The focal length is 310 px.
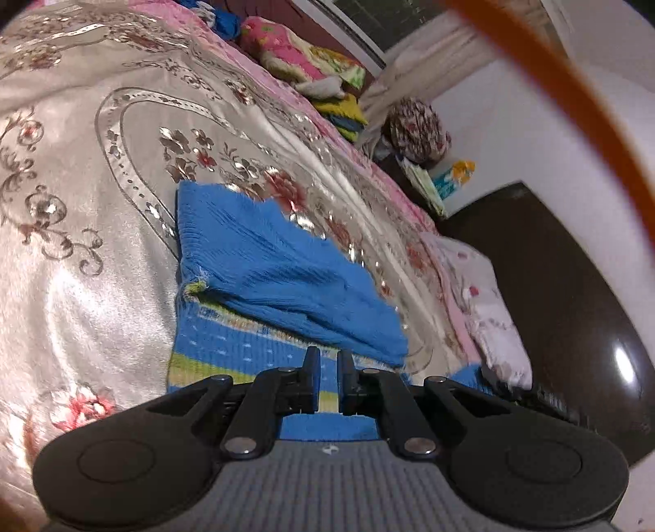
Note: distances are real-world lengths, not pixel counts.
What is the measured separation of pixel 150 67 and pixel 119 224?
34.2 cm

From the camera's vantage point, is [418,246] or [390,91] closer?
[418,246]

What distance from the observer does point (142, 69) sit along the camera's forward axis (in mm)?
305

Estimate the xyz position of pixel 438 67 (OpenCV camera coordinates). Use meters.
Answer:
(0.775, -1.548, 1.676)

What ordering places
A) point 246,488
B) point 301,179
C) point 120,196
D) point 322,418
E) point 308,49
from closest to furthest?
1. point 246,488
2. point 120,196
3. point 322,418
4. point 301,179
5. point 308,49

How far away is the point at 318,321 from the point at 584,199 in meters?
1.767

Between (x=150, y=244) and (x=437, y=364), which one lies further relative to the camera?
(x=437, y=364)

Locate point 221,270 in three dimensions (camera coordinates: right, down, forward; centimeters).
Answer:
(-8.5, -1.1, 22.9)

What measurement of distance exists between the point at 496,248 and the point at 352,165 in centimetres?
87.9

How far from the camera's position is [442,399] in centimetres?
7.9

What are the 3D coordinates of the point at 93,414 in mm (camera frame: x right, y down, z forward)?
(-134, 74, 122)

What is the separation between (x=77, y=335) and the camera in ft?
0.438

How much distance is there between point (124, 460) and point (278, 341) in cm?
21.8

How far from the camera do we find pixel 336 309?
0.338 metres

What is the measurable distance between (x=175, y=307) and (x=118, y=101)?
0.269 metres

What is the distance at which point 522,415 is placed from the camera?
0.208 ft

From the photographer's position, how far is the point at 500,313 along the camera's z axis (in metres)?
0.919

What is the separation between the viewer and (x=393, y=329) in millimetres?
422

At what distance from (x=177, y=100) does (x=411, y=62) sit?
6.361 feet

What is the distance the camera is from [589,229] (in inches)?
45.93

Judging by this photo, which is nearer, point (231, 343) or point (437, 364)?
point (231, 343)

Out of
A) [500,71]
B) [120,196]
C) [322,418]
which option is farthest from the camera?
[500,71]

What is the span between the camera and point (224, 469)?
0.051 meters
